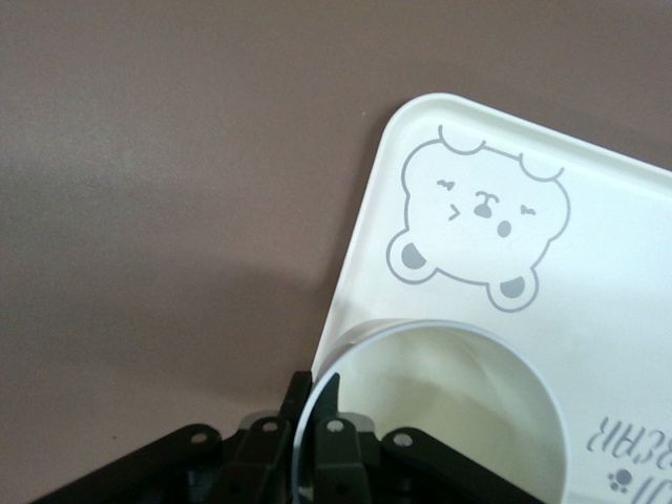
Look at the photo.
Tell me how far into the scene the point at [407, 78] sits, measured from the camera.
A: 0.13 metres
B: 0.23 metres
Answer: B
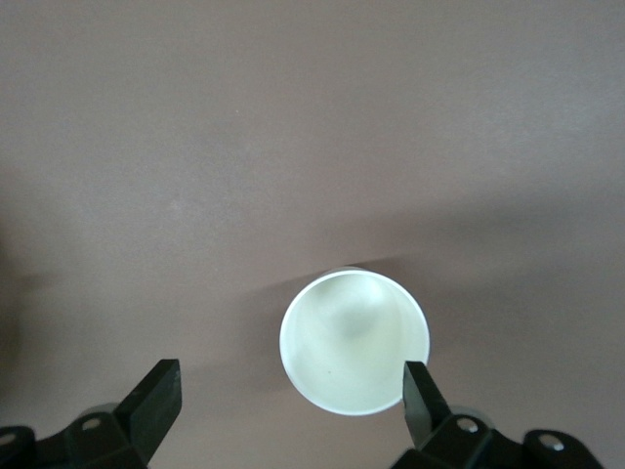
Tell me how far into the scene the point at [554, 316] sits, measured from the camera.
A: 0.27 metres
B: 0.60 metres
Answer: A
